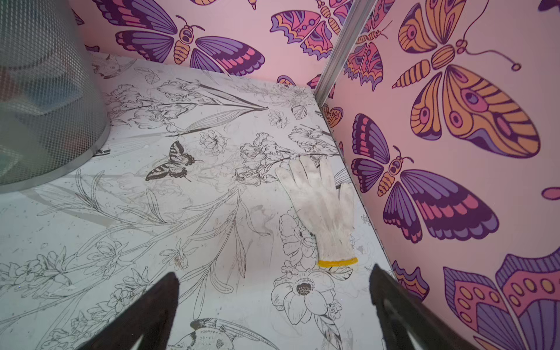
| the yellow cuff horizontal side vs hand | right |
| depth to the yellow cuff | 31.1 cm |
